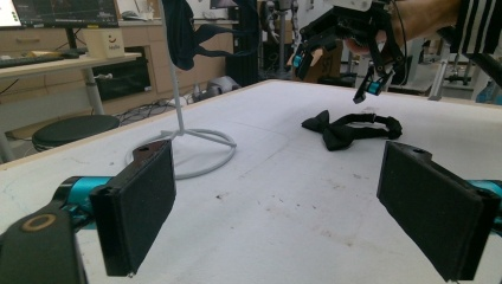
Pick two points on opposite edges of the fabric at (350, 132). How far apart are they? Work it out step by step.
Actual span: about 12.3 cm
Endpoints: (309, 129), (400, 136)
Apparent span = sqrt((400 - 309)^2 + (136 - 129)^2) = 91 px
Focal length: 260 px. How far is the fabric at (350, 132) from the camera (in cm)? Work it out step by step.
Distance from the camera = focal length * actual span / apparent span = 260 * 12.3 / 91 = 35.1 cm
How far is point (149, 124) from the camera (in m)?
0.429
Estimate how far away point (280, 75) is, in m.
3.507
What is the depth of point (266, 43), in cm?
344.8
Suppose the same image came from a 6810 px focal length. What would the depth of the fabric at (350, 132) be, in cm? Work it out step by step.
Distance from the camera = focal length * actual span / apparent span = 6810 * 12.3 / 91 = 920.5 cm
